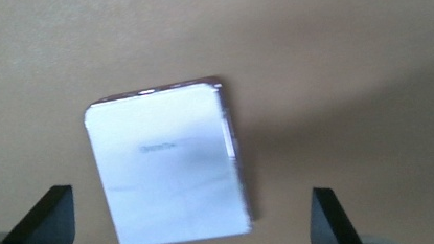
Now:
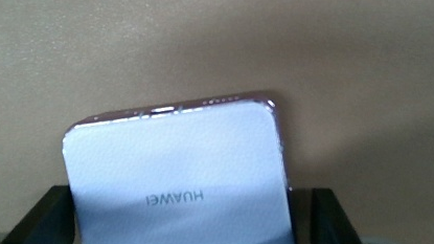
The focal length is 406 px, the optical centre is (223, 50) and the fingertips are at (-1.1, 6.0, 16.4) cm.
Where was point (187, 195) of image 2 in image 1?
[164, 145]
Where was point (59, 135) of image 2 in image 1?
[81, 112]
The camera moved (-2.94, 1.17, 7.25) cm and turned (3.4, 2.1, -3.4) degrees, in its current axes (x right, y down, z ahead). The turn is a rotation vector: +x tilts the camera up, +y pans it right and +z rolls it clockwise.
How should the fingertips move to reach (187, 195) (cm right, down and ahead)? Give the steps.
Match in image 1: (164, 145)
Lens distortion: small
With the camera's turn undone = (164, 145) rotated by (-3.4, -2.1, 3.4) degrees = (141, 167)
Disparity in x = 141 - 187 = -46 px
Pixels from centre = 141 - 223 = -82 px
Depth = (focal length · move right - pixels from centre · move ahead) / disparity = (406 · (-2.94) - (-82) · 7.25) / (-46) = (-1193.64 - (-594.5)) / (-46) = -599.14 / (-46) = 13.0 cm
Right of the camera = (x - centre x) · depth / focal length = (187 - 223) · 13.0 / 406 = -1.2 cm
Down from the camera = (y - centre y) · depth / focal length = (195 - 50) · 13.0 / 406 = 4.6 cm
From the fingertips = (right, down, depth) - fingertips = (-1.2, 4.6, 13.0) - (-1.1, 6.0, 16.4) = (-0.1, -1.4, -3.4) cm
Is that point where the fingertips would close? maybe
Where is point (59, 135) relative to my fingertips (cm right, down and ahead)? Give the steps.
Match in image 1: (81, 112)
Lens distortion: small
With the camera's turn undone = (81, 112) rotated by (-3.4, -2.1, 3.4) degrees = (58, 129)
Disparity in y = 129 - 135 = -6 px, too small to triangulate
Depth ≈ 15.6 cm
Right of the camera = (x - centre x) · depth / focal length = (59 - 223) · 15.6 / 406 = -6.3 cm
Down from the camera = (y - centre y) · depth / focal length = (135 - 50) · 15.6 / 406 = 3.3 cm
From the fingertips = (right, down, depth) - fingertips = (-6.3, 3.3, 15.6) - (-1.1, 6.0, 16.4) = (-5.2, -2.7, -0.8) cm
Is that point where the fingertips would close? no
